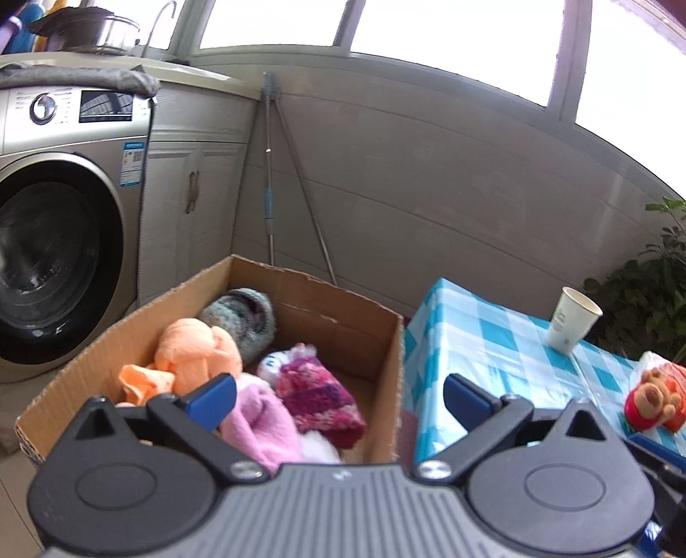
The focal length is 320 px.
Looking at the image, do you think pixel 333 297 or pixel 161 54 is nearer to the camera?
pixel 333 297

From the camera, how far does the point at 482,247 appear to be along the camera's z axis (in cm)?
88.6

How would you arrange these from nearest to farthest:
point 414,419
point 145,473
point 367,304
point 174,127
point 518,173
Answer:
point 145,473, point 414,419, point 367,304, point 174,127, point 518,173

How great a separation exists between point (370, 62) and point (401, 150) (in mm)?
316

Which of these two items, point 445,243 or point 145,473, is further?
point 445,243

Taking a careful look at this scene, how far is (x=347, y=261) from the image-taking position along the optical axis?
1.050 metres

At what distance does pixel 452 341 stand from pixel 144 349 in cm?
29.9

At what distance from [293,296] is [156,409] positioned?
276 mm

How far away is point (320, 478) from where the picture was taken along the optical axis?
5.7cm

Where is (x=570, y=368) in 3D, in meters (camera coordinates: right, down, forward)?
(0.307, 0.091, 0.343)

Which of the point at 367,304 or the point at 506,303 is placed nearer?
the point at 367,304

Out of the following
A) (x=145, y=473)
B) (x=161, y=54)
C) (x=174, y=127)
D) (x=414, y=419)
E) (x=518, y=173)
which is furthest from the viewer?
(x=161, y=54)

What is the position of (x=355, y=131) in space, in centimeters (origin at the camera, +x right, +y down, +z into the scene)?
(4.2, -52.4, 90.0)

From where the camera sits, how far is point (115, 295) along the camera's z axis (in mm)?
638

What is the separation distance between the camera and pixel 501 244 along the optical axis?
0.861 m

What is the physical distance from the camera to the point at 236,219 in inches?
44.82

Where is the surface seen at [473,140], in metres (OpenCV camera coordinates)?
(0.382, -0.464, 0.787)

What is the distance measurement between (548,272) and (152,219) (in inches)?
45.74

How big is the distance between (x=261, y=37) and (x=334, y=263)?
0.936 m

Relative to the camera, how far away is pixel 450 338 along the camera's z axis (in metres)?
0.332

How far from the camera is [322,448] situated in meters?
0.204

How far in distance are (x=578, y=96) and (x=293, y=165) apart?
97.4 centimetres

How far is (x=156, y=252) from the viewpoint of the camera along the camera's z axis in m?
0.820
